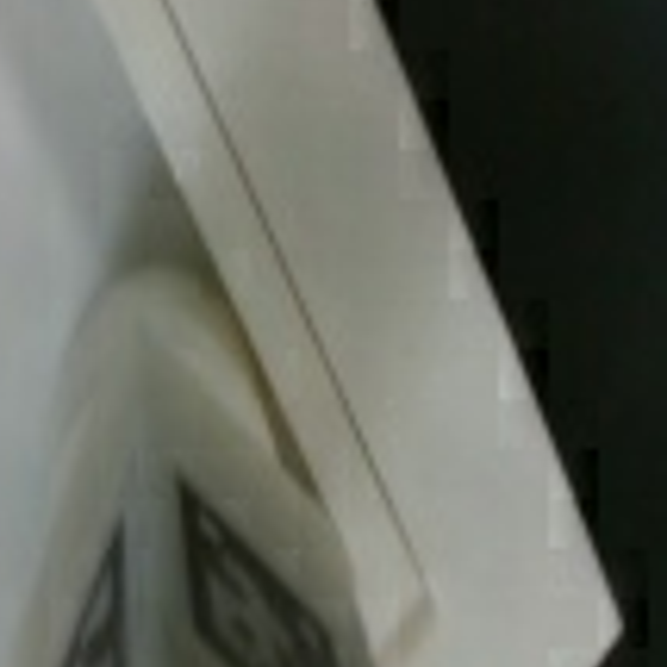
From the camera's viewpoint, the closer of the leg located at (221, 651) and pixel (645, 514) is the leg located at (221, 651).
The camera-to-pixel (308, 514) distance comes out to 12.5 centimeters.
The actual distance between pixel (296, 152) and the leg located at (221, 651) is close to 5.1 centimeters.
